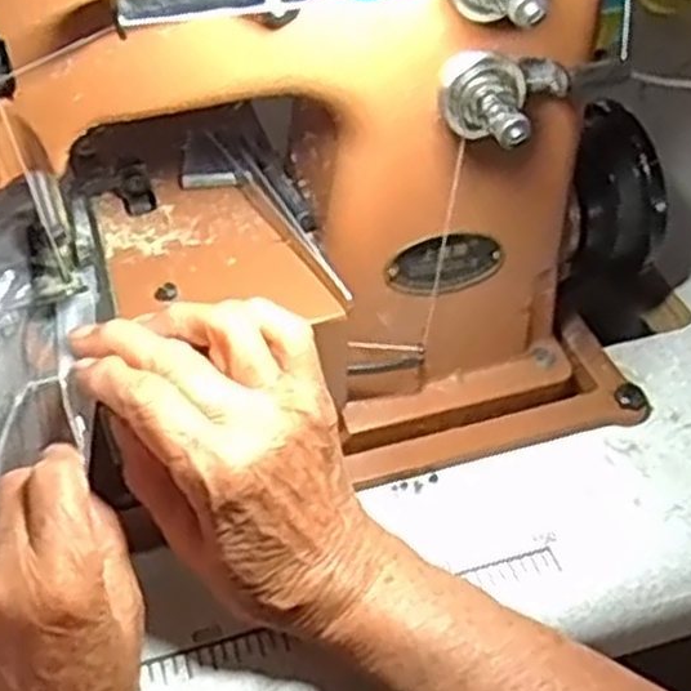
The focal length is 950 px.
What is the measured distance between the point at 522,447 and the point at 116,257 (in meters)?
0.214

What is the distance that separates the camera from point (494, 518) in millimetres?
443

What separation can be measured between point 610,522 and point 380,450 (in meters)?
0.107

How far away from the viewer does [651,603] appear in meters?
0.424

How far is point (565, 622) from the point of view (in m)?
0.419

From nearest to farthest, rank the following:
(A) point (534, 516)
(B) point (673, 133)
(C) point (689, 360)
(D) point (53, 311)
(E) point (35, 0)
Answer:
1. (E) point (35, 0)
2. (D) point (53, 311)
3. (A) point (534, 516)
4. (C) point (689, 360)
5. (B) point (673, 133)

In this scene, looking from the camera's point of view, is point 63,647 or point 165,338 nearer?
point 63,647

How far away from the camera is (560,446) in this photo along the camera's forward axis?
1.541 feet

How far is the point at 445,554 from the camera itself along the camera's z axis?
16.95 inches

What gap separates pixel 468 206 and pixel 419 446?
0.123m

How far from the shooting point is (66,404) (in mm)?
374

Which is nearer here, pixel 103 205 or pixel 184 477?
pixel 184 477

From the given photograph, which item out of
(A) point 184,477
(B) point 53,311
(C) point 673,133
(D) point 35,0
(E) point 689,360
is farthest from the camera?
(C) point 673,133

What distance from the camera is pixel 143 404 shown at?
34.7 centimetres

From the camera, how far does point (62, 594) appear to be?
0.324 meters

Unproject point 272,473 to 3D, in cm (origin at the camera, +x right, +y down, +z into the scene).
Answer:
(-2.7, 4.7, 35.5)

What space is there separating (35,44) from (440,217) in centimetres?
17.5

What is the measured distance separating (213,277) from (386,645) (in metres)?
0.167

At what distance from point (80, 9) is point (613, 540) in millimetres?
310

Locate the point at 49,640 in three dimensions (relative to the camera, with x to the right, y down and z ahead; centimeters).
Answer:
(-10.1, 10.0, 32.6)

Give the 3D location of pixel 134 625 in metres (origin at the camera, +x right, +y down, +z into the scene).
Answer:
(-0.080, 0.105, 0.363)

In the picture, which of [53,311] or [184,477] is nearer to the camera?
[184,477]

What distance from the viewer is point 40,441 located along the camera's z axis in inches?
14.94
